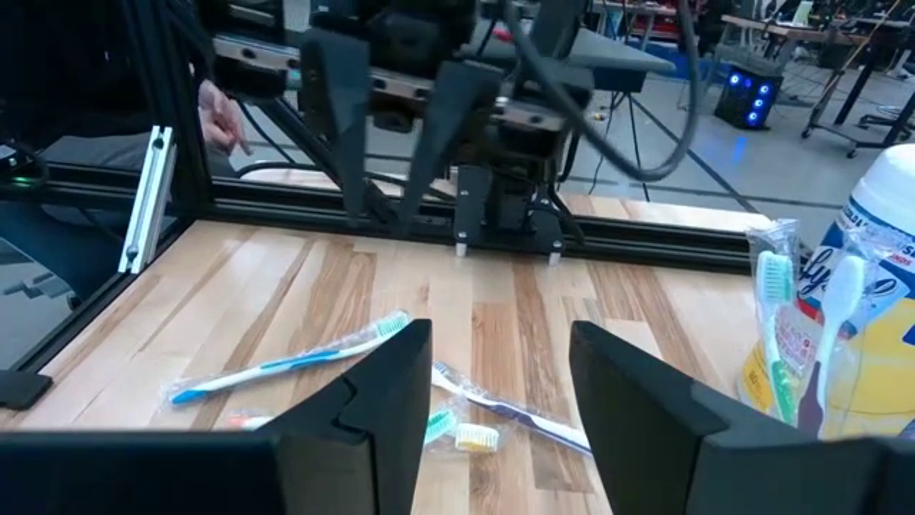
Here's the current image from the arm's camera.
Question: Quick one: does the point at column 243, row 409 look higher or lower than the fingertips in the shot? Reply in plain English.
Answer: The point at column 243, row 409 is lower in the shot.

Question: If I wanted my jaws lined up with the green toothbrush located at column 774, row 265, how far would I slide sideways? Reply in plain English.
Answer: The left-right offset of the green toothbrush located at column 774, row 265 with respect to the end effector is 0.170 metres right.

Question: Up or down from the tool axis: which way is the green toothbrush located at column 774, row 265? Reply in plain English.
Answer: To aim directly at the green toothbrush located at column 774, row 265, the end effector must shift, in its own frame, down.

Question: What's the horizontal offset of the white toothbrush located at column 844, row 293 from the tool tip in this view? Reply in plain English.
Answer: The lateral shift required before the jaws line up with the white toothbrush located at column 844, row 293 is 0.175 metres right.

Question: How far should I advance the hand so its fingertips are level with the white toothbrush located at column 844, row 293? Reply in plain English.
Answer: In the pointing direction, the distance still to close between the jaws and the white toothbrush located at column 844, row 293 is 0.105 metres.

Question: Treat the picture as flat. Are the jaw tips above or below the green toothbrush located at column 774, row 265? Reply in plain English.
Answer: In the picture, the jaw tips are below the green toothbrush located at column 774, row 265.

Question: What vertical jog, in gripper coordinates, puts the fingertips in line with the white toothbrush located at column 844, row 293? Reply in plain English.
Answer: For the arm to point straight at the white toothbrush located at column 844, row 293, its up/down shift in the gripper's own frame is 0.037 metres down.

